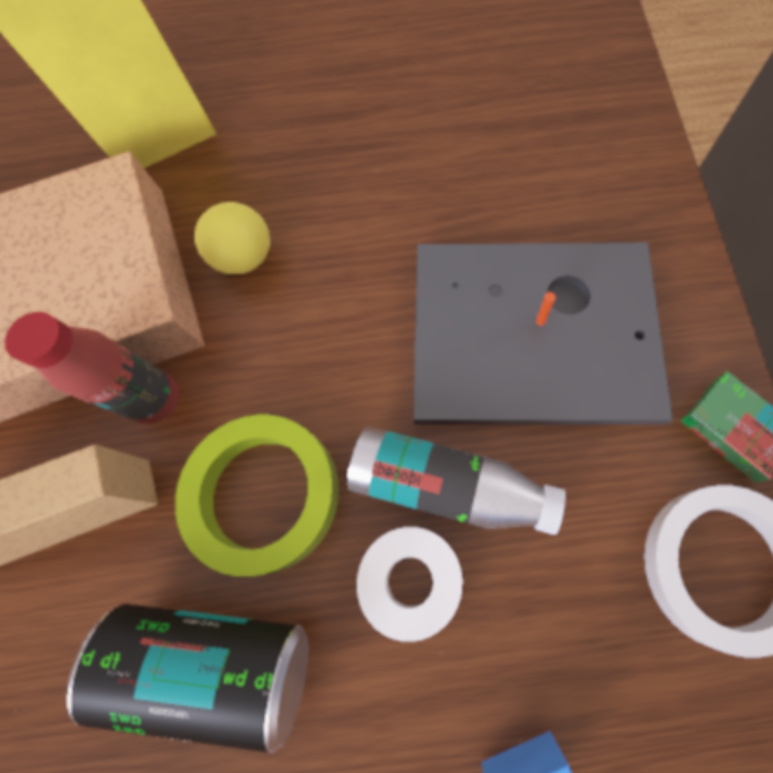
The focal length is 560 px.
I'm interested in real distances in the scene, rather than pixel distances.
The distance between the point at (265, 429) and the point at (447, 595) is 17.0 cm.
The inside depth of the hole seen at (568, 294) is 1.3 cm.
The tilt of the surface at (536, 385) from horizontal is 0 deg.
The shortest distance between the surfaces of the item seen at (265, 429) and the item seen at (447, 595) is 3.4 cm.
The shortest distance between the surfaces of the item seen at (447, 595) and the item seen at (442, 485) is 1.2 cm.
